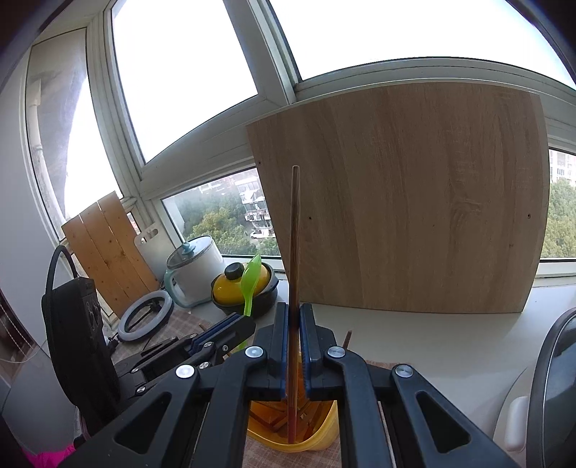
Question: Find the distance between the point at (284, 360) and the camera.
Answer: 7.7 centimeters

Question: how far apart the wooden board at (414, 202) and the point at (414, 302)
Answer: 20.2 centimeters

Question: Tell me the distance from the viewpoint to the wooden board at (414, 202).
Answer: 30.1 centimeters

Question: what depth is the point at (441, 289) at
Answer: 33.8 centimeters

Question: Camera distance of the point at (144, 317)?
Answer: 63.7 centimeters

